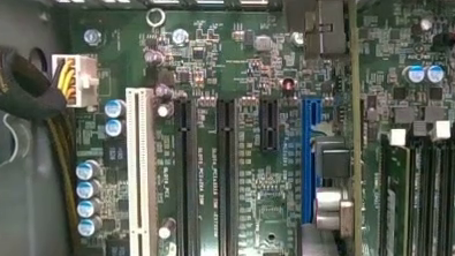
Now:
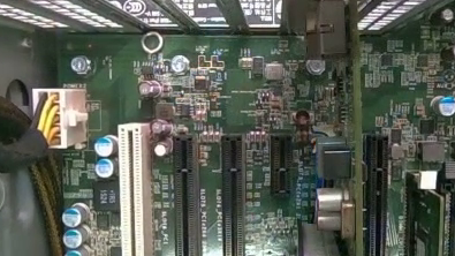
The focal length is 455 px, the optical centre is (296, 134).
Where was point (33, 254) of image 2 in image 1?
[51, 202]
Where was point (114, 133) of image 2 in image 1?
[122, 97]
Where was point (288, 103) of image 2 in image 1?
[276, 71]
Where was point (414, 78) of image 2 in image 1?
[387, 50]
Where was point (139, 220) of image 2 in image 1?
[144, 174]
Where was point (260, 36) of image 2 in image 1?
[251, 12]
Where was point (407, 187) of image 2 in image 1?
[382, 147]
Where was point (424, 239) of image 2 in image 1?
[394, 189]
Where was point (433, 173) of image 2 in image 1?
[403, 131]
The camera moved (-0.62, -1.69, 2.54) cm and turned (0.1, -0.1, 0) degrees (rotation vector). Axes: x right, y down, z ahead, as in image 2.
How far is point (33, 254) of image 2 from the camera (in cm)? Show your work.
Match in image 1: (51, 202)
Lens distortion: small
Corrected for the turn = (51, 202) rotated by (-0.1, 0.1, 0) degrees = (52, 203)
Parallax in y = 203 − 254 = -51 px
Pixels from centre = 203 − 134 = 69 px
Depth = (focal length × move down − pixels from centre × move ahead) / parallax = (455 × (-1.69) − 69 × 2.54) / (-51) = (-768.95 − 175.26) / (-51) = -944.21 / (-51) = 18.5 cm
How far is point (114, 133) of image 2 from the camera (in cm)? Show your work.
Match in image 1: (122, 97)
Lens distortion: small
Corrected for the turn = (122, 97) rotated by (-0.1, 0.1, 0) degrees = (123, 98)
Parallax in y = 98 − 133 = -35 px
Pixels from centre = 98 − 134 = -36 px
Depth = (focal length × move down − pixels from centre × move ahead) / parallax = (455 × (-1.69) − (-36) × 2.54) / (-35) = (-768.95 − (-91.44)) / (-35) = -677.51 / (-35) = 19.4 cm
